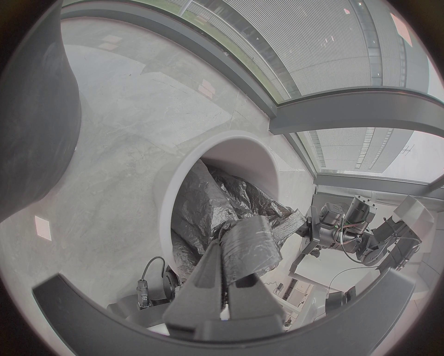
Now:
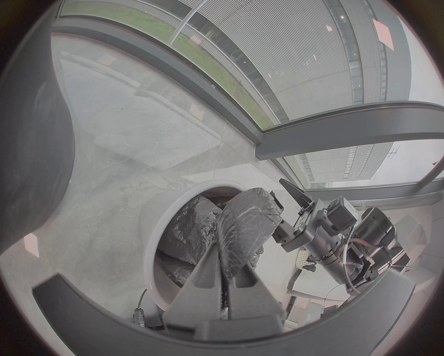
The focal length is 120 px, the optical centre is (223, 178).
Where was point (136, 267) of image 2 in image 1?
[142, 236]
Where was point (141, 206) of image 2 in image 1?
[149, 171]
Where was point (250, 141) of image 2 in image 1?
[264, 114]
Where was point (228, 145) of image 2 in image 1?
[241, 115]
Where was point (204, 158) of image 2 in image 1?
[216, 126]
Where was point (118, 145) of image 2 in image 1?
[126, 110]
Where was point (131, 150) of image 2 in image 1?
[139, 114]
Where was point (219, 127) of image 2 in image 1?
[231, 95]
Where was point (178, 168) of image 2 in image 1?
[189, 134]
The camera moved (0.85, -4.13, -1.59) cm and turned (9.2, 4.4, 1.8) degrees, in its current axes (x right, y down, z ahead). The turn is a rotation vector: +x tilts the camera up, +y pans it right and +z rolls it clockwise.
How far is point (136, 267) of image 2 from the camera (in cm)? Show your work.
Match in image 1: (142, 236)
Lens distortion: too large to triangulate
Depth by eye ≈ 24.6 cm
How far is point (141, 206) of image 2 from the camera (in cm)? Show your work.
Match in image 1: (149, 171)
Lens distortion: too large to triangulate
Depth by eye ≈ 28.3 cm
